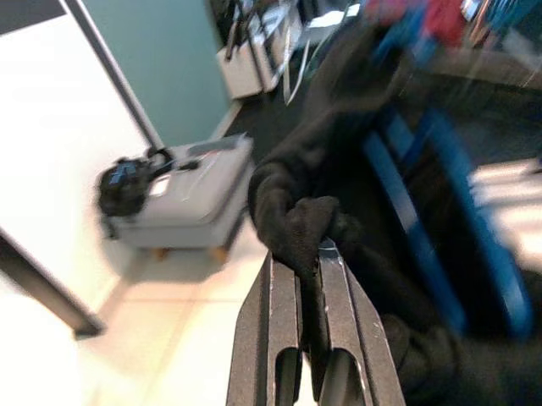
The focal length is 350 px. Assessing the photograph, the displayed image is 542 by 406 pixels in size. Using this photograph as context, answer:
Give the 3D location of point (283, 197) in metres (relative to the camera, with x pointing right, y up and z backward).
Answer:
(0.003, 0.001, -0.101)

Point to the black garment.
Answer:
[338, 194]

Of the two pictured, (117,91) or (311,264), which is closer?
(311,264)

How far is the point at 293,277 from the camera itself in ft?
0.24

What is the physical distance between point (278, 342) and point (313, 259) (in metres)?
0.02

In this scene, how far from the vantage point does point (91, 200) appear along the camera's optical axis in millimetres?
1126

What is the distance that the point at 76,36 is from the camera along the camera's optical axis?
112.9 centimetres

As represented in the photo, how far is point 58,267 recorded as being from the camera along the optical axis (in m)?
1.02

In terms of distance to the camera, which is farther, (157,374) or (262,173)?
(157,374)

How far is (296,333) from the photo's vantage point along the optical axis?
0.06m

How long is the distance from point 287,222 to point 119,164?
46.48 inches

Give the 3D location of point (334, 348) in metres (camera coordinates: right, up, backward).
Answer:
(0.011, -0.027, -0.062)

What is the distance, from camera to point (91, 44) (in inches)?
46.40

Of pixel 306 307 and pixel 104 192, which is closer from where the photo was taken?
pixel 306 307

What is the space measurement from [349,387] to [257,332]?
0.02 metres

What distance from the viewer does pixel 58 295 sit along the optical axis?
102.2 centimetres

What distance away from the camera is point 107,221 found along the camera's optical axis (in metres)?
1.10

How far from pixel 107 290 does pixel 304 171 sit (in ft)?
3.99
